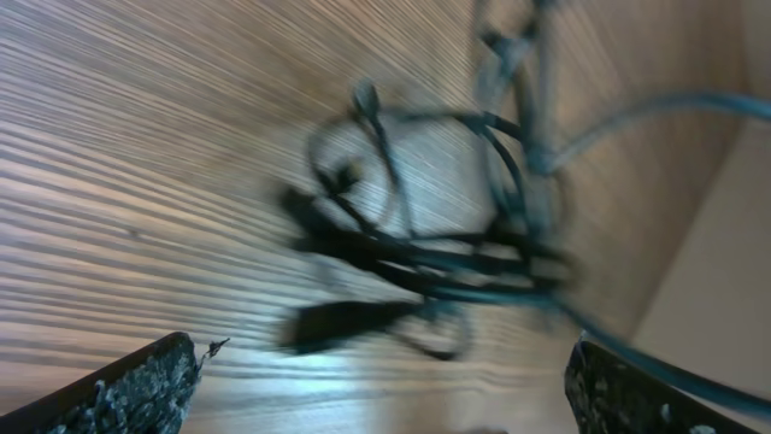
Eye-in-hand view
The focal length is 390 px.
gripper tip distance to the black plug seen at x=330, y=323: 21.9 cm
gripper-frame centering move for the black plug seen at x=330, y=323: 4.3 cm left and 13.6 cm down
